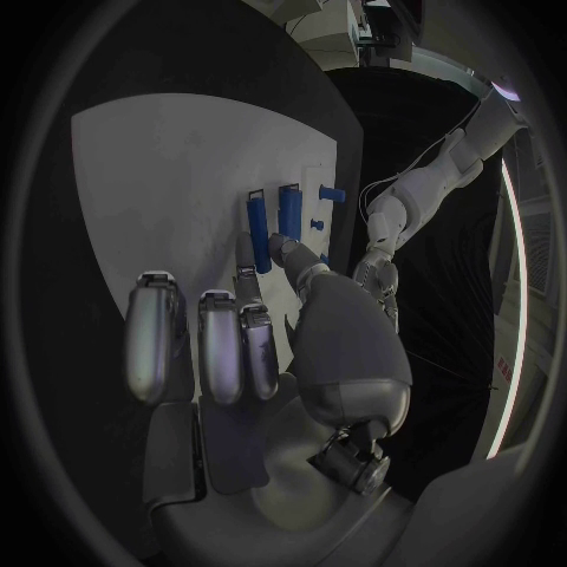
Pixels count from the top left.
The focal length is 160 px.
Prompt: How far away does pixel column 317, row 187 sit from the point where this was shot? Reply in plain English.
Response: As far as I can tell, pixel column 317, row 187 is 239 mm from the camera.

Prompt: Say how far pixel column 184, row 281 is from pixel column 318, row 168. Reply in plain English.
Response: The actual distance between pixel column 184, row 281 and pixel column 318, row 168 is close to 234 mm.

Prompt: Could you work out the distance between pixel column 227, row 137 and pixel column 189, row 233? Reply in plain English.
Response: Between pixel column 227, row 137 and pixel column 189, row 233, the distance is 69 mm.

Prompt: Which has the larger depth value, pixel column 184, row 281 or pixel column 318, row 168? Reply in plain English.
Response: Of the two, pixel column 184, row 281 and pixel column 318, row 168, the farther is pixel column 318, row 168.

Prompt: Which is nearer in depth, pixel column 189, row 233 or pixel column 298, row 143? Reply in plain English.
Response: In the comparison between pixel column 189, row 233 and pixel column 298, row 143, the closer to the camera is pixel column 189, row 233.

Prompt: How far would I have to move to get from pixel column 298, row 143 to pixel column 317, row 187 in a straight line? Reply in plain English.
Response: The vector from pixel column 298, row 143 to pixel column 317, row 187 has a length of 74 mm.

